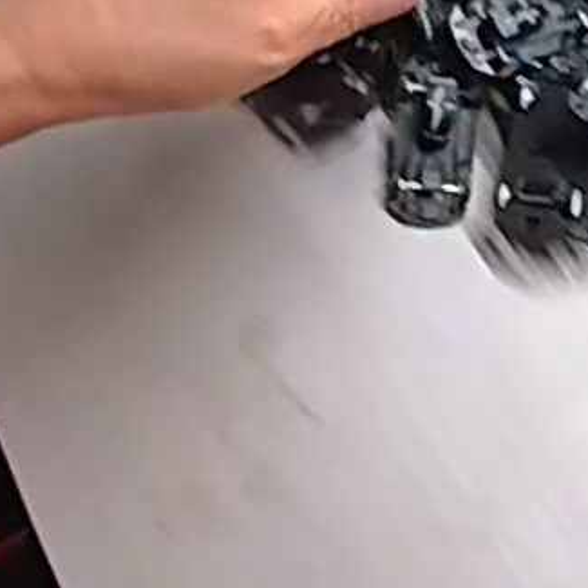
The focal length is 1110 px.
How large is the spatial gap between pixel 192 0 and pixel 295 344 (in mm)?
141

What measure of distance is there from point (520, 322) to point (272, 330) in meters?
0.090

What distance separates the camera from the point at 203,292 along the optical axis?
410mm

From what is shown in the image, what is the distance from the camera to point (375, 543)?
0.373 m

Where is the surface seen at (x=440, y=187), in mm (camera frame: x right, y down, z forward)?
(55, -40, 415)

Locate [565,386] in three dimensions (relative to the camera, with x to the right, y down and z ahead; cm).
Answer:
(9.6, 3.3, 39.0)

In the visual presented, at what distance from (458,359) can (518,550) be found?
2.72 inches

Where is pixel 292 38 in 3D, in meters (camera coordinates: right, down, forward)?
(-0.001, -0.076, 0.326)

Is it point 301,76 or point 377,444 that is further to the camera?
point 301,76

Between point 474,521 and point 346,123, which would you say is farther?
point 346,123

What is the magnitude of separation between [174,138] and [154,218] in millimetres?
34

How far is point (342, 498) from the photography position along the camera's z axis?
1.241 ft

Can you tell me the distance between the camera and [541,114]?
403 millimetres

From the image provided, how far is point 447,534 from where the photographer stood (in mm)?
373

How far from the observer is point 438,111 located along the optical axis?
40.8 cm

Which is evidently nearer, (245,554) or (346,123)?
(245,554)

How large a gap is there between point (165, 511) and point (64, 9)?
0.551 feet

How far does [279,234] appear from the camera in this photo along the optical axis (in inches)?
16.44

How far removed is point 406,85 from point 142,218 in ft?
0.369

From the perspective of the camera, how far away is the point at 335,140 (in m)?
0.427

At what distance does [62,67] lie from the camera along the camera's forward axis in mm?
299
